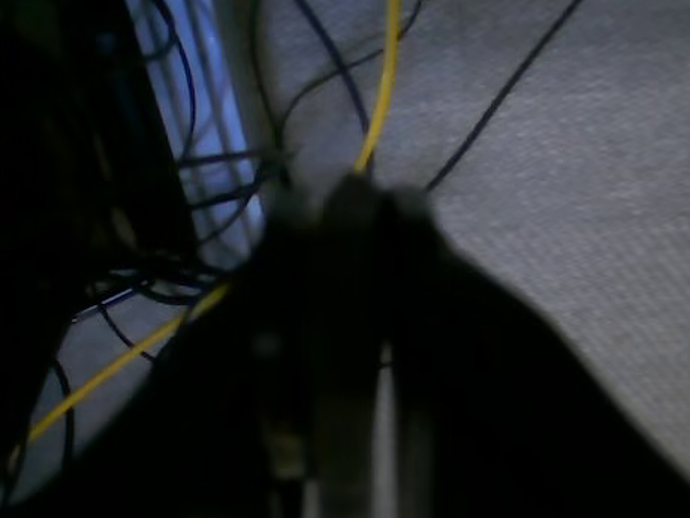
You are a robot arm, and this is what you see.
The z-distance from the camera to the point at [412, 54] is 642 millimetres.
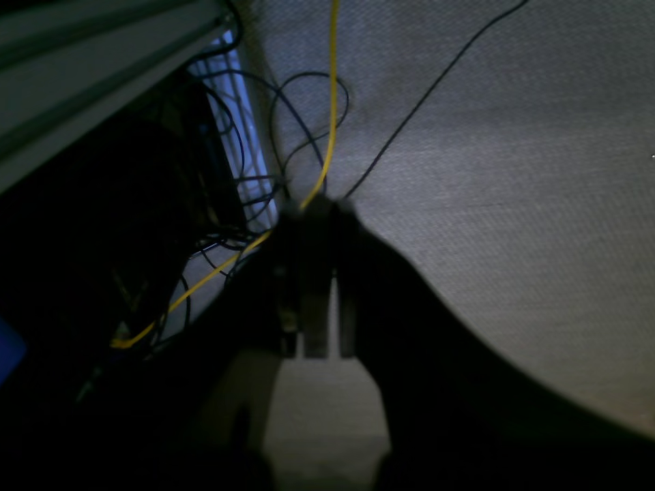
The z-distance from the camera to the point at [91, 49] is 233 millimetres.
